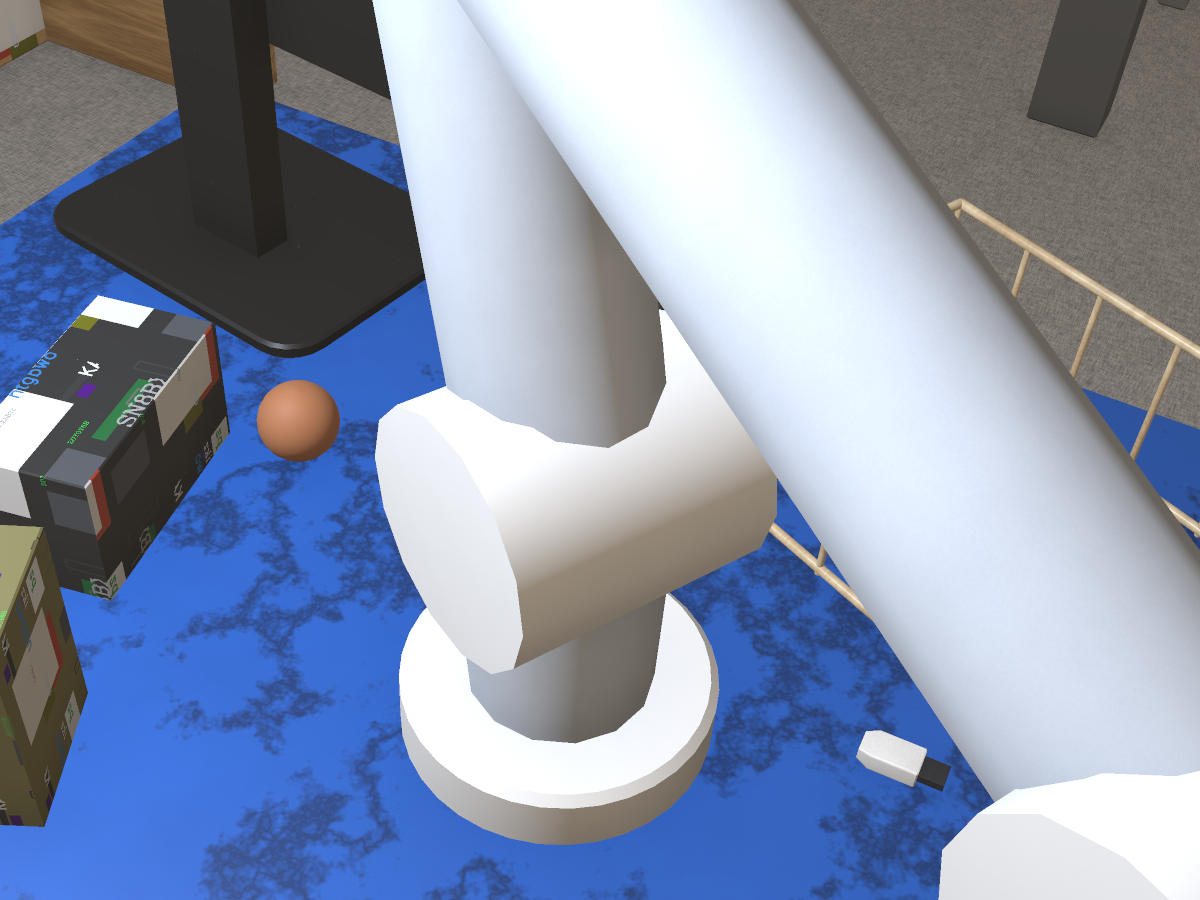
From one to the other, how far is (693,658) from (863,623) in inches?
4.39

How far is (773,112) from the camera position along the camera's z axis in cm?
39.8

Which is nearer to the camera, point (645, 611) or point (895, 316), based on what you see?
point (895, 316)

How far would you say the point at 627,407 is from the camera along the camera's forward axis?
0.534m

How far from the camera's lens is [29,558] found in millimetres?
588

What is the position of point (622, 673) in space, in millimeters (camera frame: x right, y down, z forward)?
(9, 91, 609)

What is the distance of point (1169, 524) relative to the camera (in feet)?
1.272

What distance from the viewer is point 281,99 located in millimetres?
2270

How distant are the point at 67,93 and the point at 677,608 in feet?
6.115

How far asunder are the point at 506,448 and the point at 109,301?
330 millimetres

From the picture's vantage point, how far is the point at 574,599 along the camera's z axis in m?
0.533

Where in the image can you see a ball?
[298, 420]

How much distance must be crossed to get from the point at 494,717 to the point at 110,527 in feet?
0.681

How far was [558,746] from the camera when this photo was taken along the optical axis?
0.628 meters

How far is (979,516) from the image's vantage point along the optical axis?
1.227ft

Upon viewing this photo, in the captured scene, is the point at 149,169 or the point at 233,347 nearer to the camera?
the point at 233,347

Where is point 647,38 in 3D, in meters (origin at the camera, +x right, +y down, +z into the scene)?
(0.013, -0.111, 0.405)

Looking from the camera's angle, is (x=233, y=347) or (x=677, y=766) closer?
(x=677, y=766)
